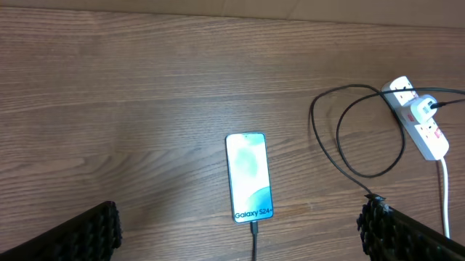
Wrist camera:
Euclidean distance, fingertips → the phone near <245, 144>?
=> 342 millimetres
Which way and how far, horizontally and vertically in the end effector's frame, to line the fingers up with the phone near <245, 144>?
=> 24 millimetres to the right / 142 millimetres down
